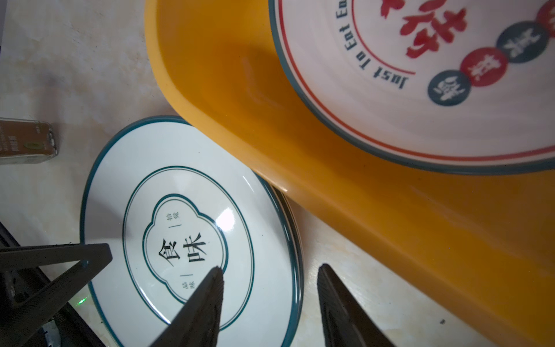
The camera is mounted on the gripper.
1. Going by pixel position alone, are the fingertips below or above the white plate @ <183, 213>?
below
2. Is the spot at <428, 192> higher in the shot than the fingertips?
yes
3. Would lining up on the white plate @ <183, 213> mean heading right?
no
